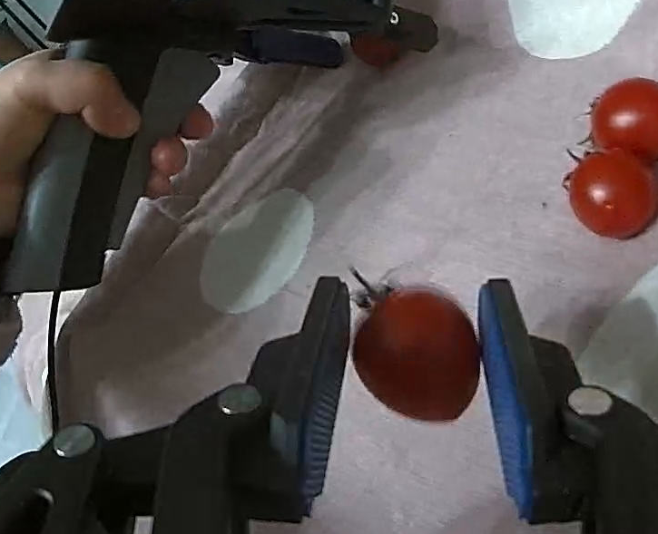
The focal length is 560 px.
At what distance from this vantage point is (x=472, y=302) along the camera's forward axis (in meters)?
0.185

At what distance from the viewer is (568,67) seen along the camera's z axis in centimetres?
21.1

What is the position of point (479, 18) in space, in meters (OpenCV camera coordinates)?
(0.075, -0.125, 0.253)

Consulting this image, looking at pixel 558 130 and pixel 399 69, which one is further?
pixel 399 69

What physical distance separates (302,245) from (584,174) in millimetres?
135

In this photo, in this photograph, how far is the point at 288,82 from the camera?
32.0cm

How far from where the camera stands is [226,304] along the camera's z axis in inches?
10.41

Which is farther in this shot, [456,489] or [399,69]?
[399,69]

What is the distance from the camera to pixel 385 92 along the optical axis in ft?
0.917

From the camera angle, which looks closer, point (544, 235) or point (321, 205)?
point (544, 235)

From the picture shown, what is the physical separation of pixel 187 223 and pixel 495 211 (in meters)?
0.178

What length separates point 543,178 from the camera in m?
0.192

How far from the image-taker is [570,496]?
0.227 ft

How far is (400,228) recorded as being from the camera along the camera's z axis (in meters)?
0.225

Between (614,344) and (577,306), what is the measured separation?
1.9 cm

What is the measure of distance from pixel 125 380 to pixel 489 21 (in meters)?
0.255

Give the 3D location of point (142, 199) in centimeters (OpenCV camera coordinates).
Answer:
(-10.5, -3.4, 29.8)

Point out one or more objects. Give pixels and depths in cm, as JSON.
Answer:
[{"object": "red tomato", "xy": [415, 354], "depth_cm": 11.3}]
